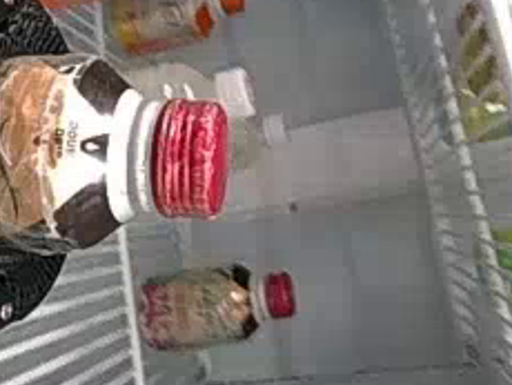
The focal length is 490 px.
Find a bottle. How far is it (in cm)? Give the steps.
Position in the image: (16, 152)
Endpoints: (24, 58), (24, 248)
Apparent span = 248 − 58 = 190 px
Physical span ≈ 5.8 cm
Depth = focal length × physical span / apparent span = 490 × 5.8 / 190 = 15.0 cm
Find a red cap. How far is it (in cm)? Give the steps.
Position in the image: (190, 145)
Endpoints: (190, 101), (190, 216)
Apparent span = 216 − 101 = 115 px
Physical span ≈ 3.6 cm
Depth = focal length × physical span / apparent span = 490 × 3.6 / 115 = 15.3 cm
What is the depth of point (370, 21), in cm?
56.4
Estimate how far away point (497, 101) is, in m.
0.270
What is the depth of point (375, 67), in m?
0.555
